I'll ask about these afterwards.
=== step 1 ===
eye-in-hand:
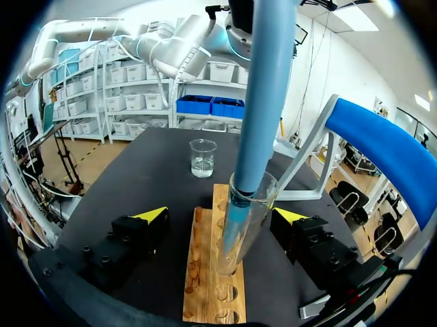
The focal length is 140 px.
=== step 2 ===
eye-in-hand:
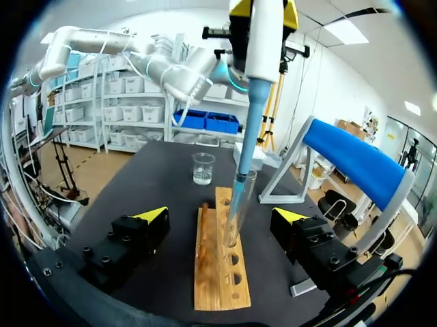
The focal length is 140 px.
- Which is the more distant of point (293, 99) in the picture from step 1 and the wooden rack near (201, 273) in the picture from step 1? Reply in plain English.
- Point (293, 99) in the picture from step 1 is the farther one.
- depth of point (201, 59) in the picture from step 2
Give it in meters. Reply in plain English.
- Roughly 0.3 meters from the viewpoint.
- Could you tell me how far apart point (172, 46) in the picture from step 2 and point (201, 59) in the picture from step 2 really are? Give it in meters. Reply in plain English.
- It comes to 2.0 meters.
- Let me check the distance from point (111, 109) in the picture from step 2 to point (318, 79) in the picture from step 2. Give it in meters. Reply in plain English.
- roughly 3.6 meters
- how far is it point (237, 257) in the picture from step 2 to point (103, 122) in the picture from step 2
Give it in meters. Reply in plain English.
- That's roughly 2.5 meters.
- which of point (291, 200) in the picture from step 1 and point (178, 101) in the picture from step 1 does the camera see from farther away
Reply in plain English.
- My answer is point (178, 101) in the picture from step 1.
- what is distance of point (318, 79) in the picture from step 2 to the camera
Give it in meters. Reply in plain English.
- 2.0 meters.
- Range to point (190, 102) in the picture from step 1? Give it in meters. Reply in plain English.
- Around 1.6 meters.
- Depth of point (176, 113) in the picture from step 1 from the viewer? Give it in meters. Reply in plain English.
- Roughly 1.7 meters.
